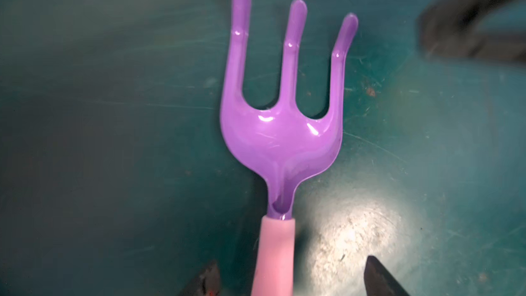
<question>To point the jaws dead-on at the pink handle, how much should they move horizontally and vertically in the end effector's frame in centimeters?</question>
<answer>0.9 to the left and 1.1 down</answer>
